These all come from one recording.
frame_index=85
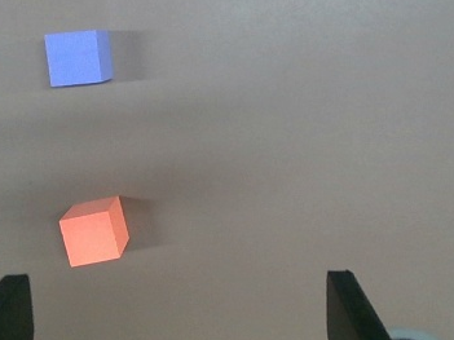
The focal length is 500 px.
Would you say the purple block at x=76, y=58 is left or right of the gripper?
Left.

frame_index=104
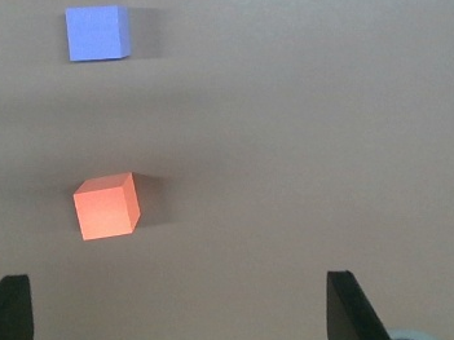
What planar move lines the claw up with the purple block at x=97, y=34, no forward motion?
4.6 in left; 3.4 in up.

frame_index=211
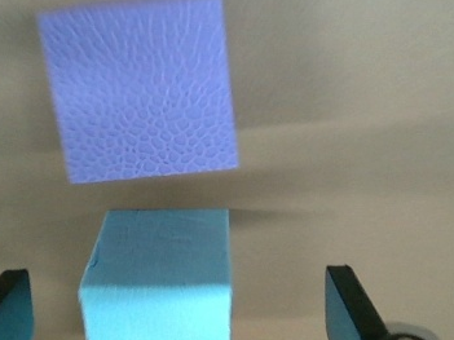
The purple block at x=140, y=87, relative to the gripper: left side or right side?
Left.

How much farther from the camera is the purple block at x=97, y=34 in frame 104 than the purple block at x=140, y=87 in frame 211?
16.1 in.

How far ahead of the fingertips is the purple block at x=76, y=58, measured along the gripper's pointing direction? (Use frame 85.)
16.4 in.

